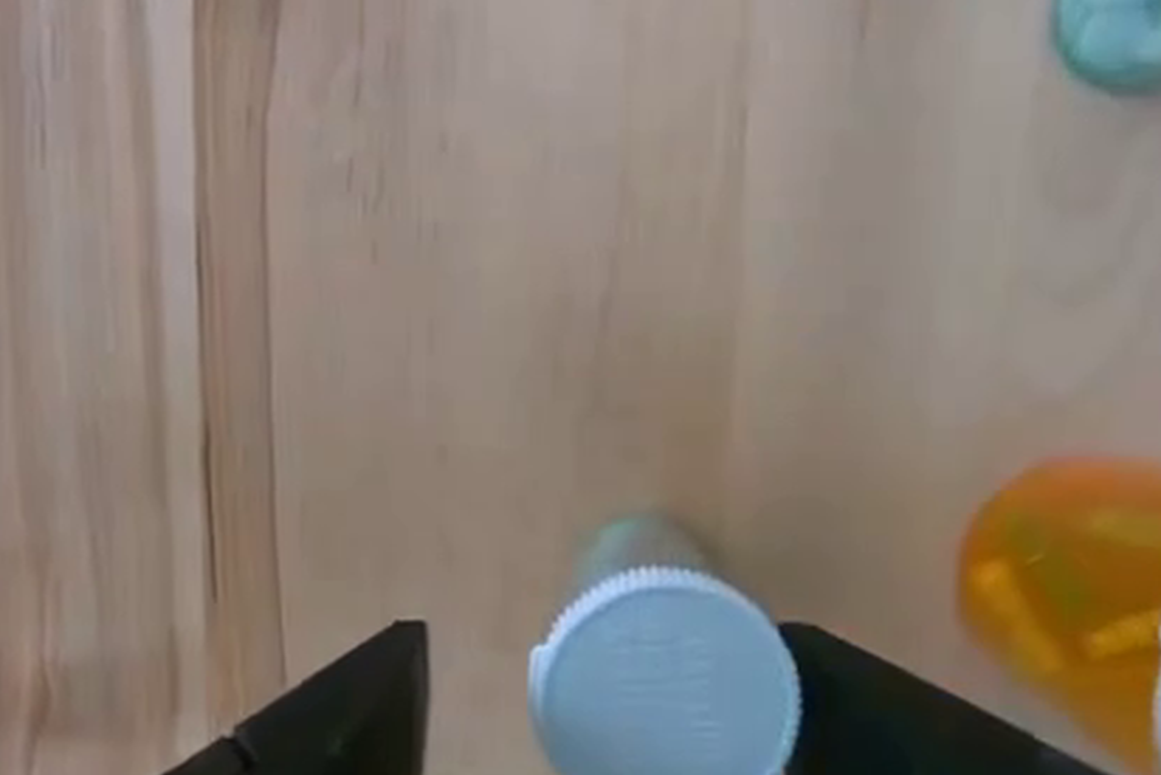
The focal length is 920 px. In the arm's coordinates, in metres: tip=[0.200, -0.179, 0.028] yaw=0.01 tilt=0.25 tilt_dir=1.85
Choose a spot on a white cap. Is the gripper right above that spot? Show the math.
White cap: pixel (663, 700)
Going straight down, the gripper lands at: (617, 667)
Gap right in the picture ≈ 0.003 m
Gap up in the picture ≈ 0.005 m, ignoring height (the point only appears below the landing spot because of the viewpoint)
Picture right, in the arm's axes = (cos(yaw), sin(yaw)) = (cos(0.01), sin(0.01)) = (1.000, 0.010)
Picture up, in the arm's axes = (-sin(yaw), cos(yaw)) = (-0.010, 1.000)
Move = gap right × picture right + gap up × picture up = 0.003 × (1.000, 0.010) + 0.005 × (-0.010, 1.000) = (0.003, 0.005) m
Target = tip + move = (0.200, -0.179) + (0.003, 0.005) = (0.203, -0.174) m
Distance to move = √(0.003² + 0.005²) = 0.006 m
Lined up (within 0.02 m)? 0.006 < 0.02, so yes
